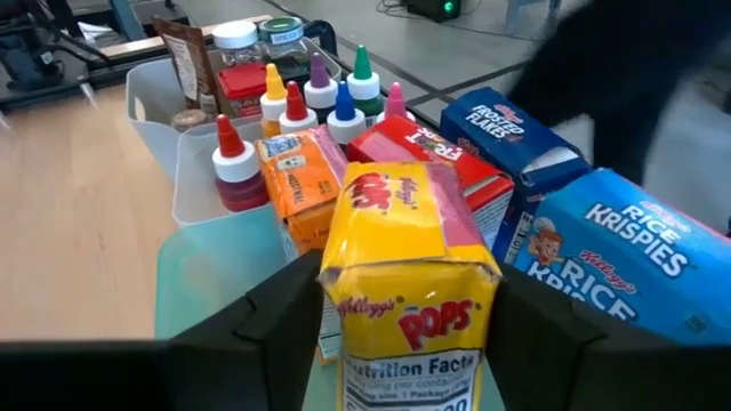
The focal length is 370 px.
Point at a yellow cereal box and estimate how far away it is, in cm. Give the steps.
Location: (409, 275)
Edges: (324, 287), (496, 287)
Size in the image = 496 - 324 = 172 px
Physical size ≈ 3.8 cm
Distance from the camera = focal length * physical size / size in the image = 370 * 3.8 / 172 = 8.2 cm
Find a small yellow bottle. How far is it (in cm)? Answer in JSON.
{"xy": [272, 101], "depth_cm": 28.2}
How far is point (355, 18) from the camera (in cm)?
341.6
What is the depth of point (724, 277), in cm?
11.6
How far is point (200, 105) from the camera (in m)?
0.392
